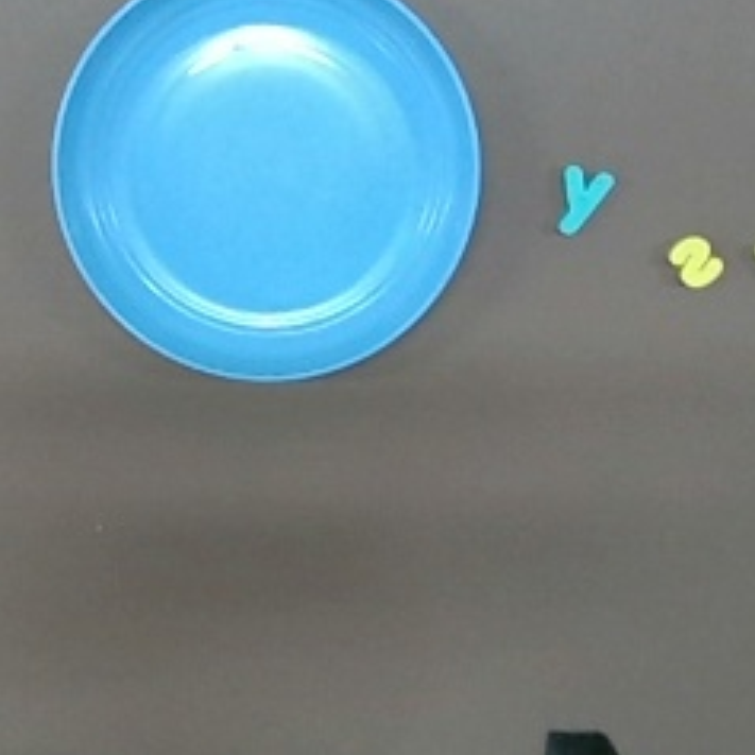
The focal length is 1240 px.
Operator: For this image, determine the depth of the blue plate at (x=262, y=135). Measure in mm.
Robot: about 584mm
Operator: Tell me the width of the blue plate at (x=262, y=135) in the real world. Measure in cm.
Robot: about 19.7cm
